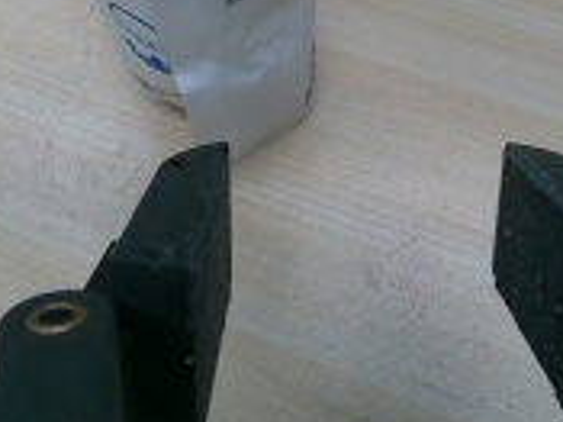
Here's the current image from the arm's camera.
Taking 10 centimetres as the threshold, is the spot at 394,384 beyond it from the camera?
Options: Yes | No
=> Yes
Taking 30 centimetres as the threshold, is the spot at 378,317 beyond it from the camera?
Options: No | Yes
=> No
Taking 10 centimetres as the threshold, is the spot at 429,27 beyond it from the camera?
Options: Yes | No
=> Yes
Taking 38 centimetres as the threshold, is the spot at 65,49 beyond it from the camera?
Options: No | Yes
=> No
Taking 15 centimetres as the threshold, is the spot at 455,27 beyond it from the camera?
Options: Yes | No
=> Yes
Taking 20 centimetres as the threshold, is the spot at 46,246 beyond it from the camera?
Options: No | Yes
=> No
